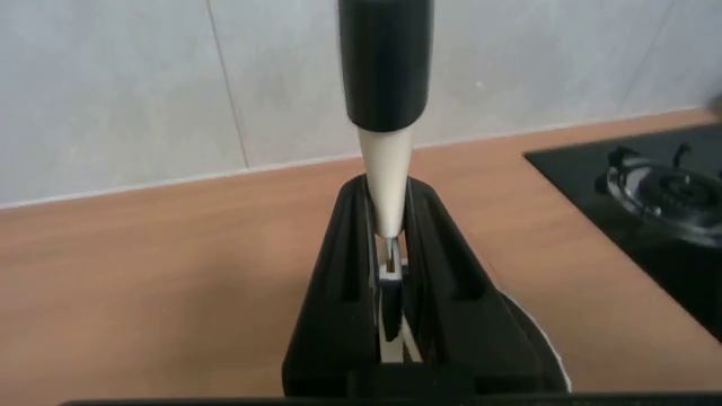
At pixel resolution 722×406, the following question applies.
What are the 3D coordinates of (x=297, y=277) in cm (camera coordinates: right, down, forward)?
(-7.9, 8.9, 46.7)

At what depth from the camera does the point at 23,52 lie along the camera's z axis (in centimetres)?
46.3

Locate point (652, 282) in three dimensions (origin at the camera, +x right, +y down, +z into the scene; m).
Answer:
(0.353, 0.090, 0.436)

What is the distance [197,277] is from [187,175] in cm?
24.9

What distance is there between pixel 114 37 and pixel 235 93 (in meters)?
0.17

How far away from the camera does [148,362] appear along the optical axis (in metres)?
0.38

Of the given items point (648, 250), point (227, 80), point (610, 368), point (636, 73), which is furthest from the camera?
point (636, 73)

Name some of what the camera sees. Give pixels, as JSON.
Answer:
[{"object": "utensil", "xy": [386, 169]}]

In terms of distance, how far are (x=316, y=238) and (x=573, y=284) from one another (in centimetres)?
33.1

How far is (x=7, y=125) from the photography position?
0.52m

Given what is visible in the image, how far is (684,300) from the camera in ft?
1.34

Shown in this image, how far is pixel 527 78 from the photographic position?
2.249 feet

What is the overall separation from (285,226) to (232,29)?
0.29 metres

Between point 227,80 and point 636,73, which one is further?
point 636,73

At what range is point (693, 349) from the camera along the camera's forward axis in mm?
373

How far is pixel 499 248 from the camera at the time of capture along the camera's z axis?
0.49 meters

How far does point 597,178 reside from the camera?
55.8 cm

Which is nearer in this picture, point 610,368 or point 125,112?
point 610,368
